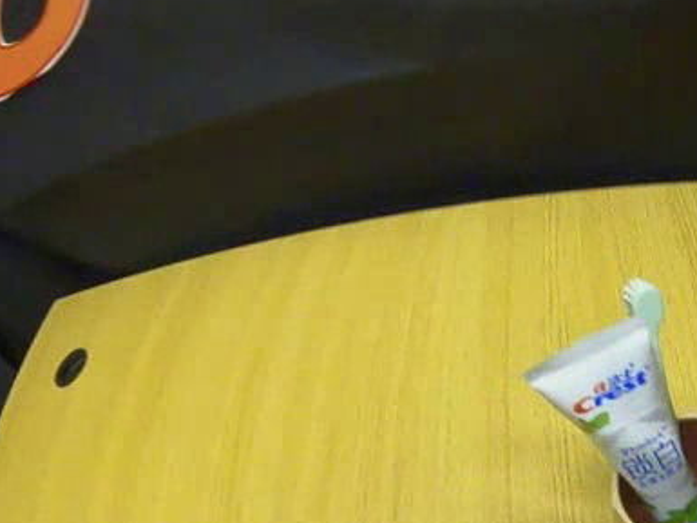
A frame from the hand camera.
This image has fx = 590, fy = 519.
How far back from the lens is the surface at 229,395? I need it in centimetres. 44.3cm
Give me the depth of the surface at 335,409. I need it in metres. 0.388m
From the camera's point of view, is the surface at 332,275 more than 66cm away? no
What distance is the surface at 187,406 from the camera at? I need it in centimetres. 45.8cm
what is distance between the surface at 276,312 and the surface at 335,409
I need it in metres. 0.127m
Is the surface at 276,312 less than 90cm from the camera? yes
